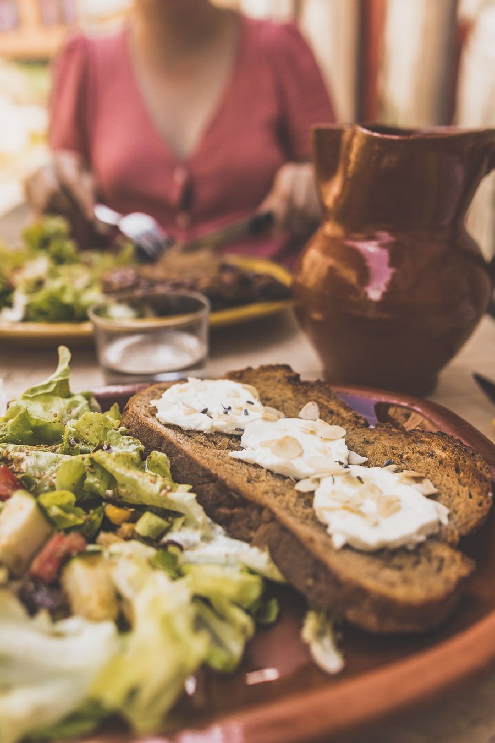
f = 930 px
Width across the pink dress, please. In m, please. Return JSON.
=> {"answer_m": 0.41}
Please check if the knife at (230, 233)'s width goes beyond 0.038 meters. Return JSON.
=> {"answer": false}
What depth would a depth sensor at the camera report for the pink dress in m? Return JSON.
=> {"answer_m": 1.35}
